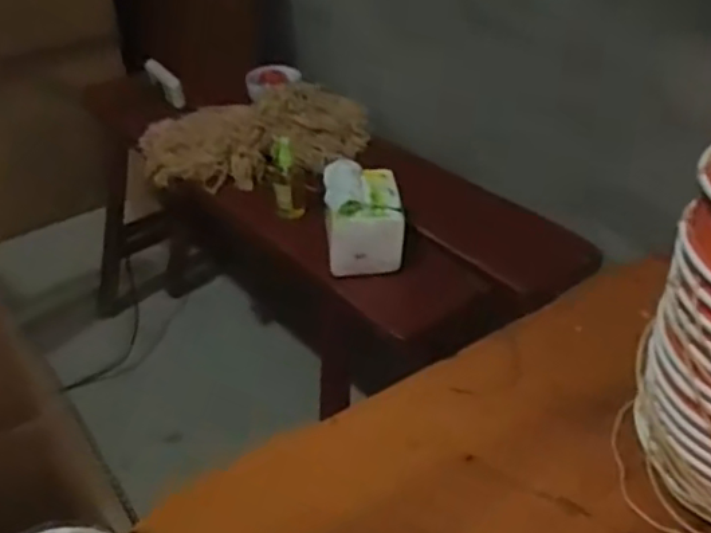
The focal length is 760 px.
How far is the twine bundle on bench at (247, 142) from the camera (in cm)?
128.8
